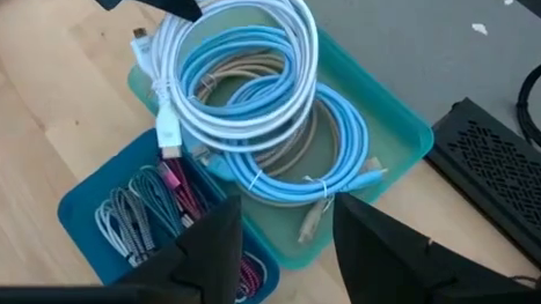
[INFO] farthest of the spot at column 388, row 286 and the spot at column 375, row 146: the spot at column 375, row 146
[INFO] the spot at column 352, row 180 camera depth: 36 cm
[INFO] the spot at column 46, row 254 depth: 38 cm
[INFO] distance camera to the spot at column 20, row 239: 39 cm
[INFO] the spot at column 19, row 215 camera range: 39 cm
[INFO] the spot at column 8, row 150 camera depth: 41 cm
[INFO] the spot at column 388, row 286–the spot at column 8, row 150 distance: 47 cm
